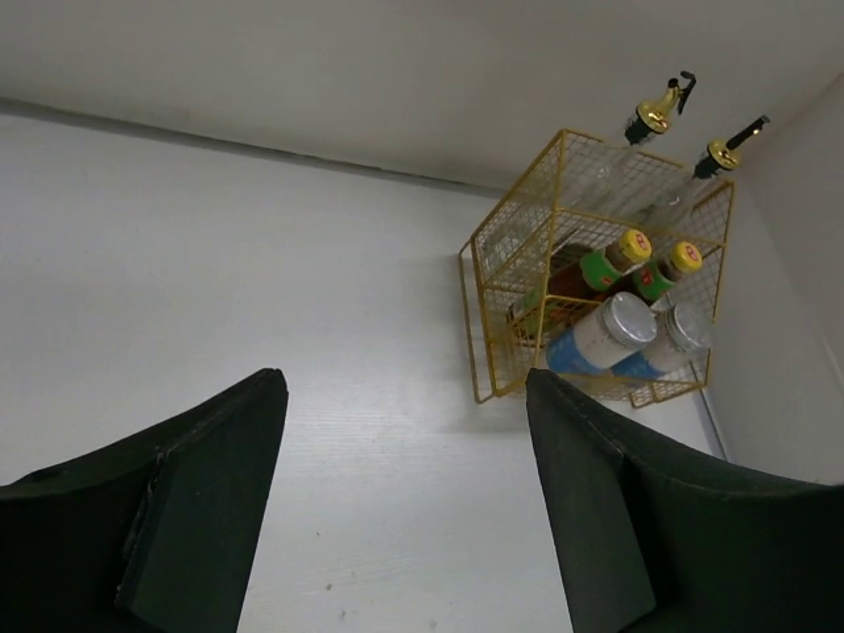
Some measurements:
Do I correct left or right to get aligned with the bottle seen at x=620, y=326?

Right, as far as I can tell.

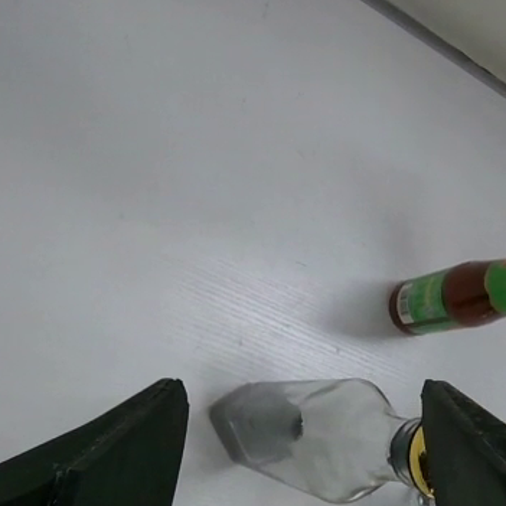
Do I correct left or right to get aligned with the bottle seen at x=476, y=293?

Right, as far as I can tell.

